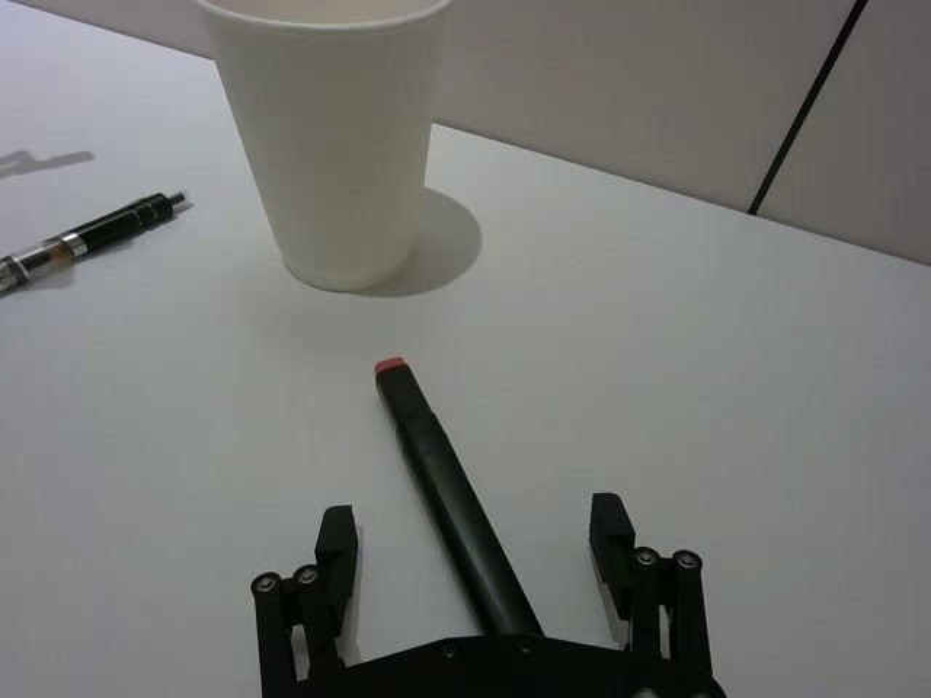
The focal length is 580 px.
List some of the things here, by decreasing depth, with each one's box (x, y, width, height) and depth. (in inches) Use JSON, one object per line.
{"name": "black pen", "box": [0, 192, 191, 103], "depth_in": 11.0}
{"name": "white paper cup", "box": [193, 0, 259, 291], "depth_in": 7.5}
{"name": "black marker", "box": [375, 358, 168, 277], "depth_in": 6.6}

